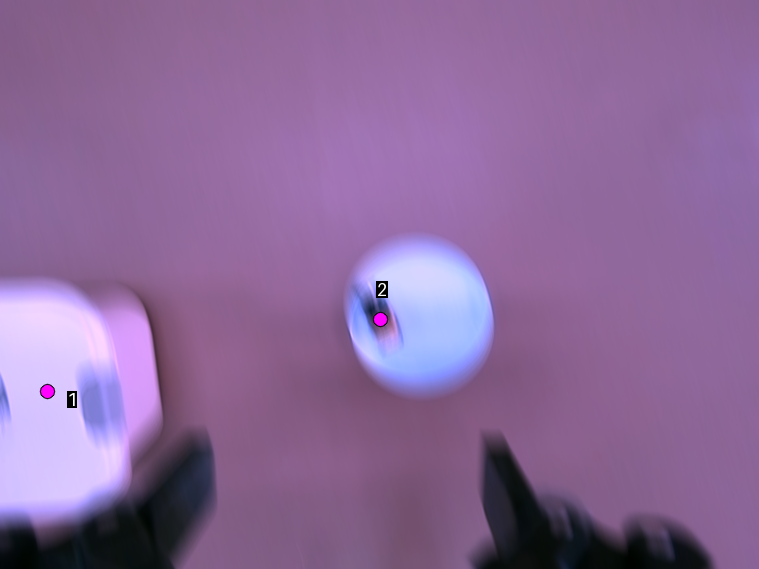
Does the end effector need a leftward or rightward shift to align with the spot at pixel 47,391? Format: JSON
{"value": "left"}
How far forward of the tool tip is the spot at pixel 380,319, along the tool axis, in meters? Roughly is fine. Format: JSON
{"value_m": 0.41}
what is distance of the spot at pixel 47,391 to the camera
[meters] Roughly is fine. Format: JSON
{"value_m": 0.46}
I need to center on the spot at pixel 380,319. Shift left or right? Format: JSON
{"value": "right"}
